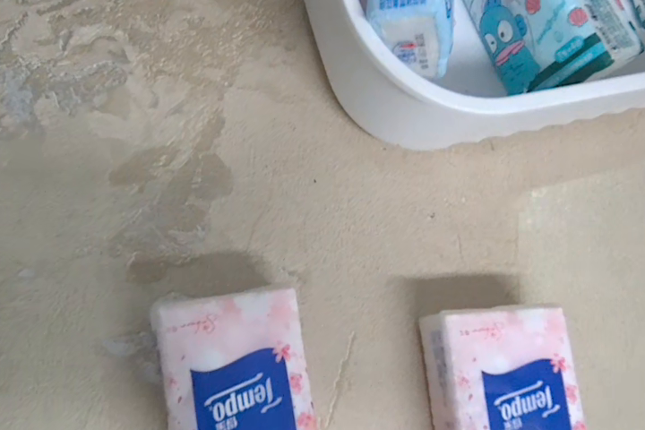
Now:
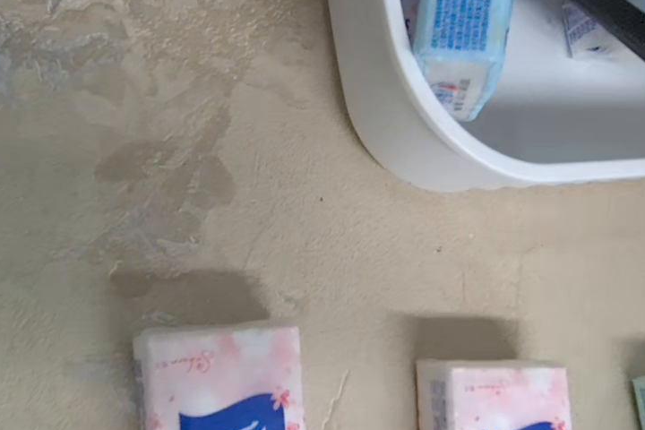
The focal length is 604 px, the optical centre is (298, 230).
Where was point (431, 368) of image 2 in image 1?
[430, 321]
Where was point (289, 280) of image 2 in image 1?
[291, 256]
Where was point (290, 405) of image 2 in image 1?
[292, 357]
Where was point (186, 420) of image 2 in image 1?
[197, 375]
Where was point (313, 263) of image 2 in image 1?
[311, 239]
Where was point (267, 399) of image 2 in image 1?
[269, 353]
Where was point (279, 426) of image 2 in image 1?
[283, 377]
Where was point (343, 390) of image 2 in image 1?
[351, 351]
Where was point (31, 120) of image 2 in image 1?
[52, 141]
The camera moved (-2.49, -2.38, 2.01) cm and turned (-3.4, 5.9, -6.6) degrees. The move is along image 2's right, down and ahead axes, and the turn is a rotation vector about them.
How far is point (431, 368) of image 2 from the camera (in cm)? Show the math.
In image 1: (430, 321)
Lens distortion: small, but non-square pixels can throw off triangulation
Estimated depth ≈ 22.1 cm
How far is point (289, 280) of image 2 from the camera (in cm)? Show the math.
In image 1: (291, 256)
Lens distortion: small
Corrected for the turn = (291, 256) rotated by (3.4, -5.9, 6.6) degrees = (228, 216)
Parallax in y = 216 - 280 = -64 px
Pixels from centre = 216 - 230 = -14 px
Depth = (focal length × move down - pixels from centre × move ahead) / parallax = (604 × (-2.38) - (-14) × 2.01) / (-64) = (-1437.52 - (-28.14)) / (-64) = -1409.38 / (-64) = 22.0 cm
